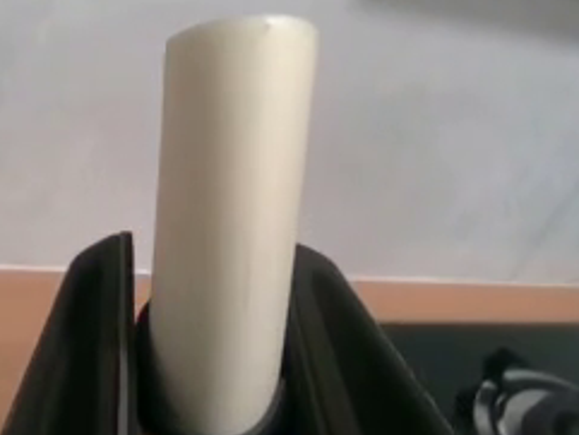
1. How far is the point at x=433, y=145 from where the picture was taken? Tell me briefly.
Looking through the camera, the point at x=433, y=145 is about 737 millimeters away.
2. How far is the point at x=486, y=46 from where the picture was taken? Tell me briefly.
Looking through the camera, the point at x=486, y=46 is about 701 millimeters away.
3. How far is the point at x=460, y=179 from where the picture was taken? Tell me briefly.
Looking through the camera, the point at x=460, y=179 is about 774 millimeters away.
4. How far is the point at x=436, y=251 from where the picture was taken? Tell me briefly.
Looking through the camera, the point at x=436, y=251 is about 841 millimeters away.
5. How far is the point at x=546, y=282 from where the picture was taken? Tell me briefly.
Looking through the camera, the point at x=546, y=282 is about 934 millimeters away.
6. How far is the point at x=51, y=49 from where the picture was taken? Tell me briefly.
Looking through the camera, the point at x=51, y=49 is about 584 millimeters away.
